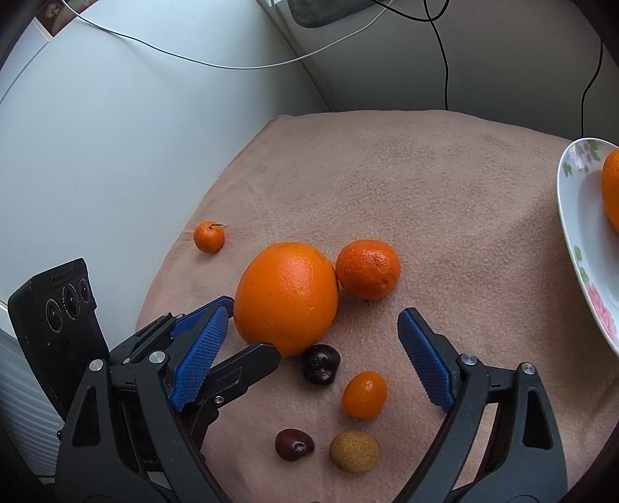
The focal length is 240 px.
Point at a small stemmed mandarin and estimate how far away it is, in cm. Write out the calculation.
Location: (209, 237)
Edges: (209, 220), (209, 254)
Apparent size = 254 - 220 = 34 px
True size ~ 3.8 cm
Distance from the camera = focal length * true size / apparent size = 240 * 3.8 / 34 = 26.8 cm
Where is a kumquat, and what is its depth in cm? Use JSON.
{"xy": [363, 392], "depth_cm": 10.6}
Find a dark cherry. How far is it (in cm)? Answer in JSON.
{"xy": [320, 364], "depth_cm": 12.9}
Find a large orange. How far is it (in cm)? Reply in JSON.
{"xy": [286, 296], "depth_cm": 12.4}
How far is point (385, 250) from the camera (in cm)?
13.4
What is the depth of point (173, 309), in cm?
24.9
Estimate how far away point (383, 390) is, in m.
0.107
